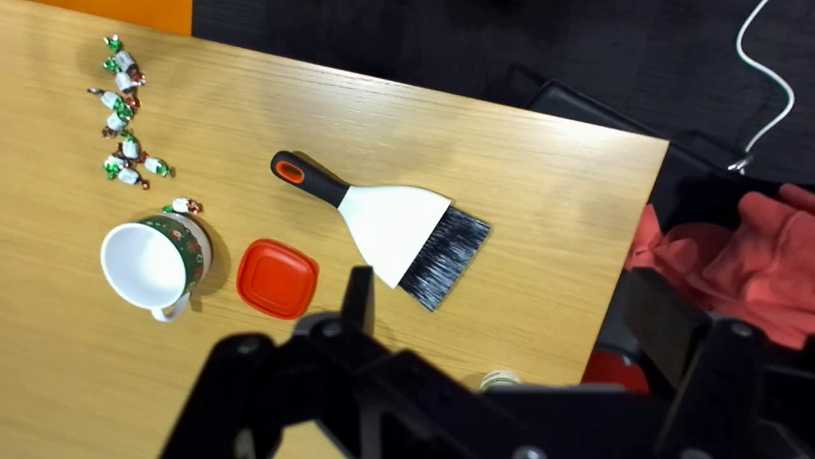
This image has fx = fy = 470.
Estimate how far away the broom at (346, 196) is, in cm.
62.7
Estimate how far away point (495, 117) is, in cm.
57.6
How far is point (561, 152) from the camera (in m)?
0.58
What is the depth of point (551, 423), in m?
0.09
